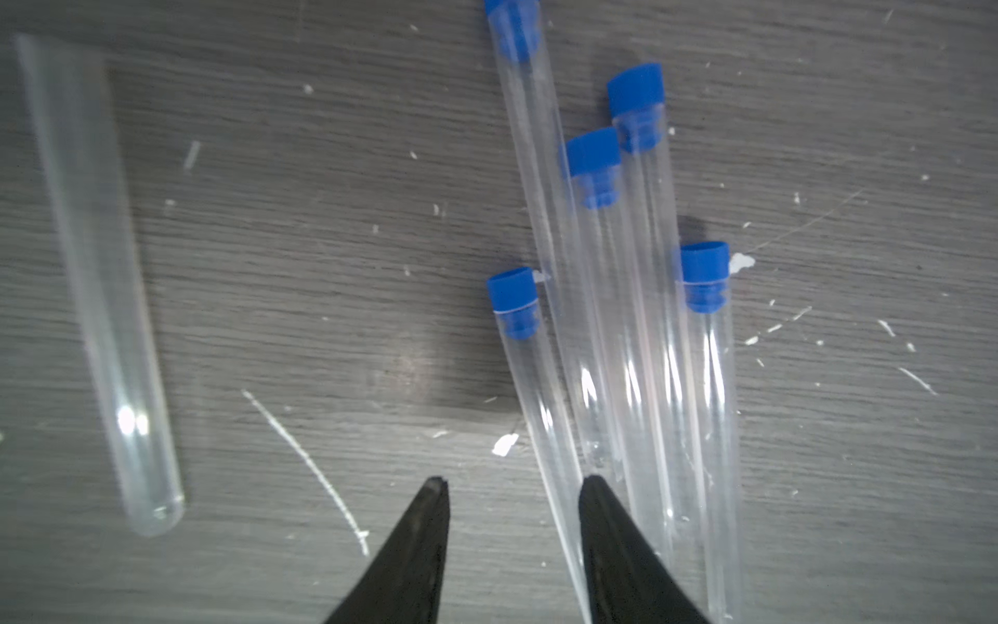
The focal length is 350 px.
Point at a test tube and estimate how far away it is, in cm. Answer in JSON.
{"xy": [511, 287], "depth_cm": 11.1}
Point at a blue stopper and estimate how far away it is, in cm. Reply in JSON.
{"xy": [517, 35], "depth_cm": 9.8}
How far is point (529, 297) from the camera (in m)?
0.113
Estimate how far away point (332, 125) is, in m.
0.109
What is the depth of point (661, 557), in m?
0.148
